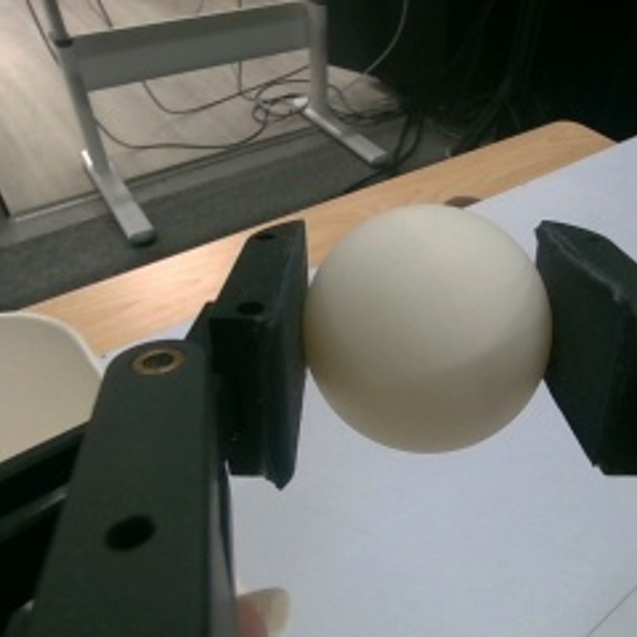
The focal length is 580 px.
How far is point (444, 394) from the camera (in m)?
0.098
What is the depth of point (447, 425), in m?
0.101
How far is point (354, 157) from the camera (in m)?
1.898
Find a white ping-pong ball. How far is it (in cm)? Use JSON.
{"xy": [425, 319], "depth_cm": 9.7}
